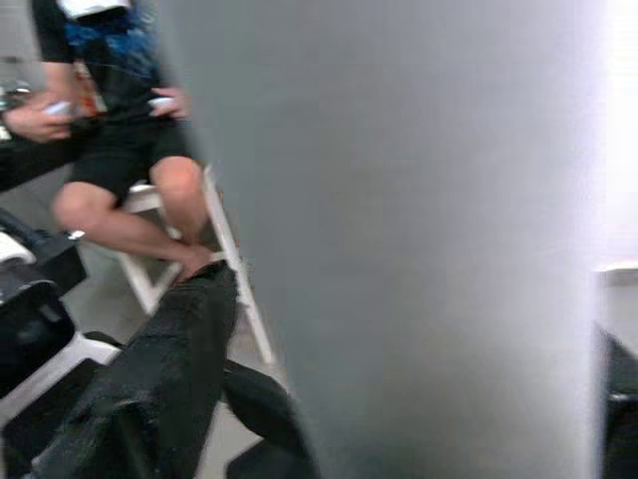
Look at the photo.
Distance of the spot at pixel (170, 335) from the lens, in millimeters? 71 mm.
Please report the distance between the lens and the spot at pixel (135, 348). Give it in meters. 0.07 m or so.
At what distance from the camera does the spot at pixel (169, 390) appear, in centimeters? It's about 6 cm away.
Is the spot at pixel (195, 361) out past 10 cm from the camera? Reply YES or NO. NO
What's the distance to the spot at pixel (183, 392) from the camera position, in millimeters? Around 68 mm.
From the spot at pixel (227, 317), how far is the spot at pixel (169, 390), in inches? Close to 1 in.
